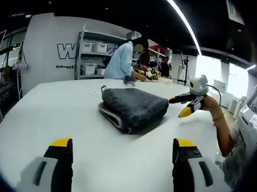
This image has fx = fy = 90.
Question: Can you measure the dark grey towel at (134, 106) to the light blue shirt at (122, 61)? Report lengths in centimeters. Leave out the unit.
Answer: 106.4

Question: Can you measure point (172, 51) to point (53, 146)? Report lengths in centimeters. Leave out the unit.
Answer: 628.2

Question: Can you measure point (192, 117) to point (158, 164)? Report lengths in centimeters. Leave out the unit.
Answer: 28.7

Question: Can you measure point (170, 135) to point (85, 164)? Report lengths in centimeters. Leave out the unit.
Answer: 20.6

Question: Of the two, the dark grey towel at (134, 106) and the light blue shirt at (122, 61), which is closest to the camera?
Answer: dark grey towel

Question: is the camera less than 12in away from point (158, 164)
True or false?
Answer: True.

